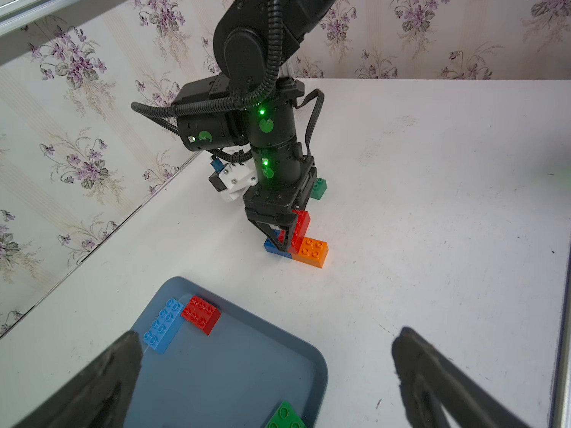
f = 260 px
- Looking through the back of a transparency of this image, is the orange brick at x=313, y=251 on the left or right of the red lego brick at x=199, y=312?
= left
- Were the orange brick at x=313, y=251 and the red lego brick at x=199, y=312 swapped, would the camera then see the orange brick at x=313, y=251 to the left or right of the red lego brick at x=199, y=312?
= left
